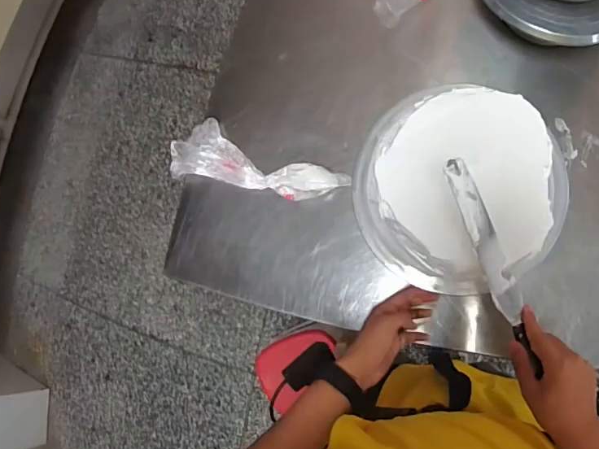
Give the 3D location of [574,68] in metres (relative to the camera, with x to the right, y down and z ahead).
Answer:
(0.479, -0.267, 0.753)

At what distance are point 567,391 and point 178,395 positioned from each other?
1403 millimetres

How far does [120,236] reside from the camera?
1.722m

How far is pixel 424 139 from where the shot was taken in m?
0.550

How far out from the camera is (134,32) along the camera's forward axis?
183.1 cm

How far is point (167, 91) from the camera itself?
1.750m

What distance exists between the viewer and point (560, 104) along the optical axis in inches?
29.19

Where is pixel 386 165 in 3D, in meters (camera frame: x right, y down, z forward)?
(0.100, -0.068, 0.568)

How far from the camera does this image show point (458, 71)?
77.9 centimetres

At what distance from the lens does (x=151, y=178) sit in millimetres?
1721

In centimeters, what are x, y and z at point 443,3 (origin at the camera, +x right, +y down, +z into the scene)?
(24.2, -38.3, 78.1)

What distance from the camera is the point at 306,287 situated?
790 mm

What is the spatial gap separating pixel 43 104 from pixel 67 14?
41.3cm

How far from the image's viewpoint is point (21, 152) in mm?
1867
